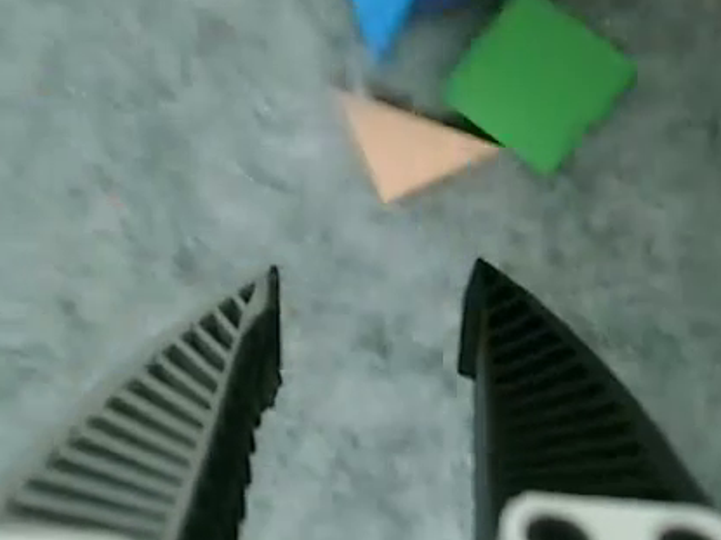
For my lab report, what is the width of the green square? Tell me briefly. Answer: Looks like 1.4 inches.
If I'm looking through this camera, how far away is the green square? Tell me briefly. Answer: 7.5 inches.
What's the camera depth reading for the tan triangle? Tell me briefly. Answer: Approximately 7.9 inches.
